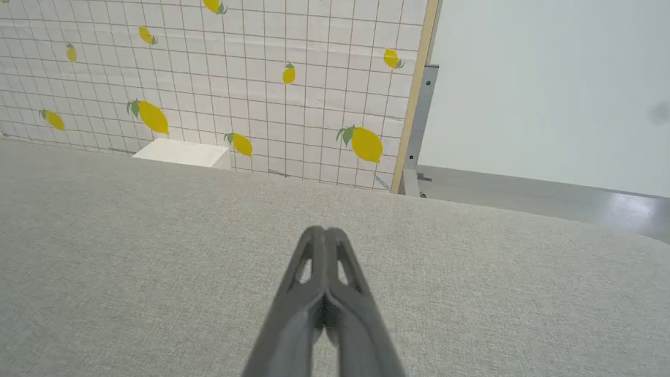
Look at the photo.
* **greater camera distance (pixel column 100, row 366, pixel column 491, row 341):** pixel column 491, row 341
* **camera-to-pixel column 127, row 342 distance:** 23.1 centimetres
* **distance camera to pixel column 386, row 140:** 92.2 centimetres
* **pixel column 614, row 106 distance to camera:** 97.7 centimetres
